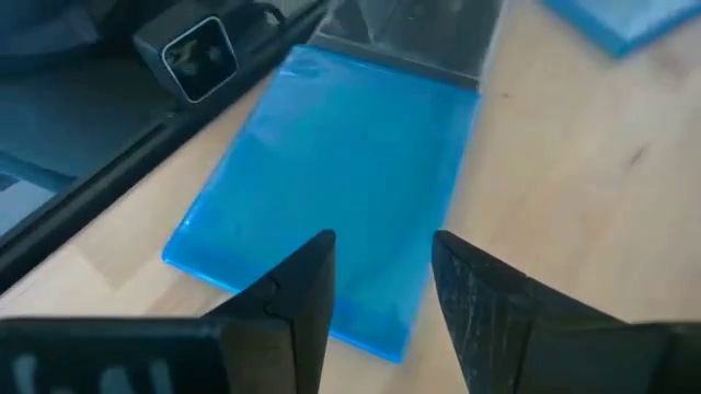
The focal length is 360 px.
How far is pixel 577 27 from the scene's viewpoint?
0.28 metres

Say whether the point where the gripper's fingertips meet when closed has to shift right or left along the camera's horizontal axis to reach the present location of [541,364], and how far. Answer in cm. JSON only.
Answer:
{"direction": "right", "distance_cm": 2.0}

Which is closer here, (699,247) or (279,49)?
(699,247)

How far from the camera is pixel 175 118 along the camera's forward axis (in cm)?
23.1

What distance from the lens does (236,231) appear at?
0.19 metres

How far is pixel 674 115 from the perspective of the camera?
9.32 inches

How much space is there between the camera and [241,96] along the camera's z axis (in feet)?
0.84

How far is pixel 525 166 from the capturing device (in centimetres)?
22.3

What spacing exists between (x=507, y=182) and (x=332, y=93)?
0.405ft

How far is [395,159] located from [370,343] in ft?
0.33

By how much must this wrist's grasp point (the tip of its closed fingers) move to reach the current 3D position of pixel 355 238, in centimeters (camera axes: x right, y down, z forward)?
(-0.7, 0.3, 7.9)

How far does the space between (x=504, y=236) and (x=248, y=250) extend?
0.14 m

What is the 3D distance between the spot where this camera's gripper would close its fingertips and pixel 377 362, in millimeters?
92

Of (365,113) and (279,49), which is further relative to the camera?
(279,49)

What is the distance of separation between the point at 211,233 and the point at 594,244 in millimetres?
213

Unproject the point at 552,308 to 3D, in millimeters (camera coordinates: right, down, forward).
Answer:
(36, 20, 62)

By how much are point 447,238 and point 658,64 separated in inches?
10.85

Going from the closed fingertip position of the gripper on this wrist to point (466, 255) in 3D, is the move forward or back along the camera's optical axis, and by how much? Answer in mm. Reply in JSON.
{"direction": "back", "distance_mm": 22}

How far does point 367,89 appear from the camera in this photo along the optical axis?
231 millimetres

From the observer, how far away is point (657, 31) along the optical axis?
0.865 feet

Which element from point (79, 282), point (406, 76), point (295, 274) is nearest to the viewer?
point (295, 274)

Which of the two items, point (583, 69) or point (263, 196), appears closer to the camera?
point (263, 196)

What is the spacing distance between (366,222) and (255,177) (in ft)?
0.23

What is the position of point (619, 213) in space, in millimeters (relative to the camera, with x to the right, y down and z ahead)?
(159, 10, 207)

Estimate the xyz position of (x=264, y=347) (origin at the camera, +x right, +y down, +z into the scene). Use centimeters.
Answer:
(-1.2, 2.1, 4.9)

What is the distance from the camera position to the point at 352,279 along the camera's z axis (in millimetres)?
178

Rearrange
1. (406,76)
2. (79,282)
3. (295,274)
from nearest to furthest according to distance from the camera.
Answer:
(295,274) → (79,282) → (406,76)
